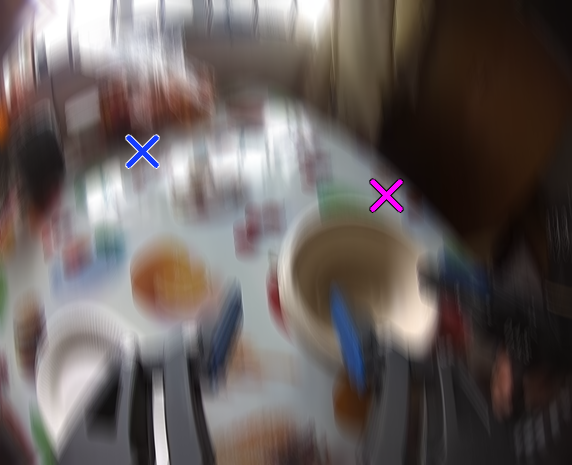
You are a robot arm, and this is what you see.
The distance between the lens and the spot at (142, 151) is 11.6 in.
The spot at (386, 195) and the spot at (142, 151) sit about 15.9 in from each other.
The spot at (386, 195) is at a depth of 11.9 in.
